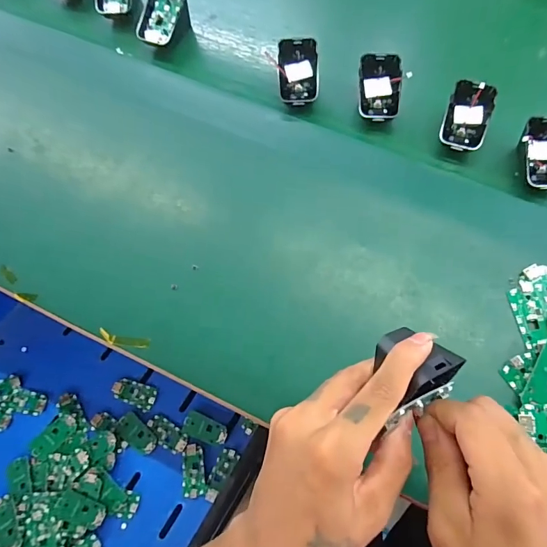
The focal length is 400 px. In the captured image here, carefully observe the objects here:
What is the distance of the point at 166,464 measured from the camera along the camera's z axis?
0.54 m

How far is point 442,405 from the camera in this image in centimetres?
20.9

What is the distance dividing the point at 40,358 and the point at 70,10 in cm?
48.3

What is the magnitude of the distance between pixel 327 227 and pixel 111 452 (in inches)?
16.67

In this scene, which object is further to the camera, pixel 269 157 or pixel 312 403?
pixel 269 157

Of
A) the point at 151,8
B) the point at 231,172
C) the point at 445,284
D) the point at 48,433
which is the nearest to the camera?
the point at 445,284

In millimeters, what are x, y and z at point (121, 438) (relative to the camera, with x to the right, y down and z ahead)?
(-204, 226, 562)

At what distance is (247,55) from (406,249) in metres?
0.32

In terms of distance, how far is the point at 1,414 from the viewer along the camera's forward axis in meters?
0.60

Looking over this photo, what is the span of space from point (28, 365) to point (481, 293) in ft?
2.08

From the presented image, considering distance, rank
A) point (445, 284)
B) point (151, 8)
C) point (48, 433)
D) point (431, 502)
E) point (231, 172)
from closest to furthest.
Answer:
point (431, 502) < point (445, 284) < point (231, 172) < point (151, 8) < point (48, 433)

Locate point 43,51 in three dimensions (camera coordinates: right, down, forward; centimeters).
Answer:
(-27.9, -27.3, 54.6)

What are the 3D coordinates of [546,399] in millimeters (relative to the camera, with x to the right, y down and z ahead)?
(222, 102, 300)

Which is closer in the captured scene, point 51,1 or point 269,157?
point 269,157

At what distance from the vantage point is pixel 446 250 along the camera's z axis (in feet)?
1.20

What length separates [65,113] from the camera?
490 mm

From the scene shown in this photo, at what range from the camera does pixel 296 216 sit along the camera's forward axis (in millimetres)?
410

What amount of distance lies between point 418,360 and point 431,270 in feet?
0.60

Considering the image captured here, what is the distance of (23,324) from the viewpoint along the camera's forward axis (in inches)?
25.31

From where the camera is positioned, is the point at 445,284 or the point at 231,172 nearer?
the point at 445,284

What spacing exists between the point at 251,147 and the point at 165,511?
0.46 m

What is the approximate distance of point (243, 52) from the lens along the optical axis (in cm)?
50.9

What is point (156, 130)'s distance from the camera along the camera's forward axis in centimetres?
47.2
